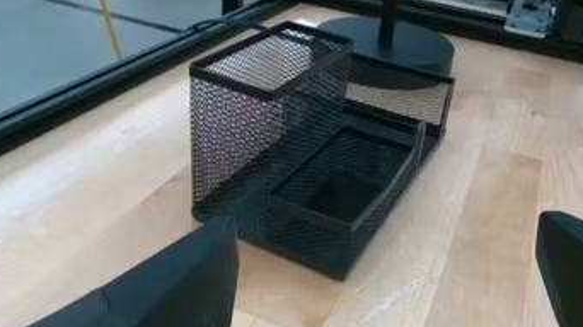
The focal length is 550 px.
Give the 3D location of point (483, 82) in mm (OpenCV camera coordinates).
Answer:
(203, -86, 566)

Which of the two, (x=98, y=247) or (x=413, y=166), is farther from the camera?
(x=413, y=166)

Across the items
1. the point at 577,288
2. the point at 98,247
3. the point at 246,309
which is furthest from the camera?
the point at 98,247

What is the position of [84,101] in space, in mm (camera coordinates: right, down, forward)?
(-165, -50, 452)

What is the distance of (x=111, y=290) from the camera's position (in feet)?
0.253

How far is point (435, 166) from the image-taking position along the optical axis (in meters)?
0.418

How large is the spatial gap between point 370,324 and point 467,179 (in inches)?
6.56

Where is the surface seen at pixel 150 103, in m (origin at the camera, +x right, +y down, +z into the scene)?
(-0.118, -0.052, 0.474)

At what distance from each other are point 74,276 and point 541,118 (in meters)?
0.415

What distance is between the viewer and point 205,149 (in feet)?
1.025

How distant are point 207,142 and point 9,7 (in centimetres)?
355.0

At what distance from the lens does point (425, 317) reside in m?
0.288

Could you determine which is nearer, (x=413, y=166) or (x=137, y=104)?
(x=413, y=166)

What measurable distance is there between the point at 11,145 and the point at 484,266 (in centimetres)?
32.8

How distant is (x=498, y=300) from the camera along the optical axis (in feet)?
0.988

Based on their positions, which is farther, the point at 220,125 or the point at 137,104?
the point at 137,104

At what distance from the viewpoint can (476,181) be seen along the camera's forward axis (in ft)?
1.320

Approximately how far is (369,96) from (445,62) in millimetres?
117

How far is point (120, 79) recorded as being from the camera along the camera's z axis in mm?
486

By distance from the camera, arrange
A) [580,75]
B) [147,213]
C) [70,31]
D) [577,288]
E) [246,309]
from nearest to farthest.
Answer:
[577,288]
[246,309]
[147,213]
[580,75]
[70,31]

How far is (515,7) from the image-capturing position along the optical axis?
0.743 metres

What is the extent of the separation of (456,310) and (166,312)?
25.0 cm

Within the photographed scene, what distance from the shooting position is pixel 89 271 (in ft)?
0.998
